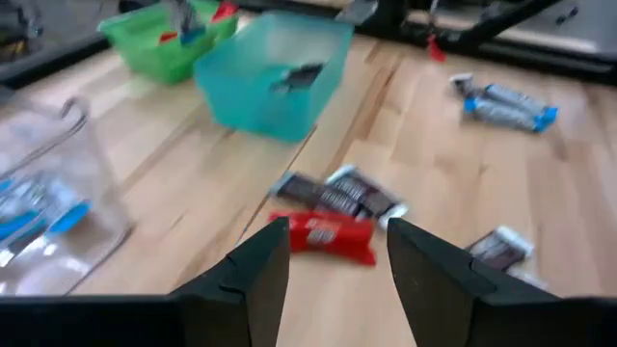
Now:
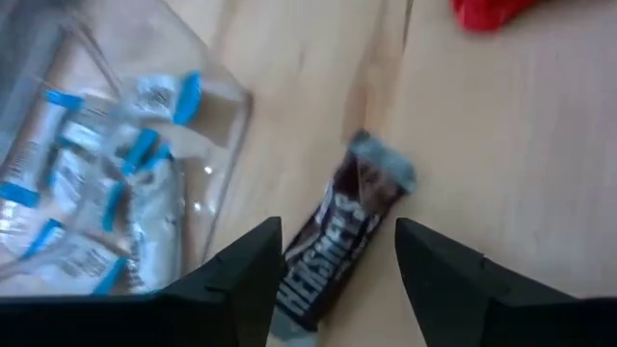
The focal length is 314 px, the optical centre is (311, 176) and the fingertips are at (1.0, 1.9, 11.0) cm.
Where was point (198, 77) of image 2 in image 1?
[92, 202]
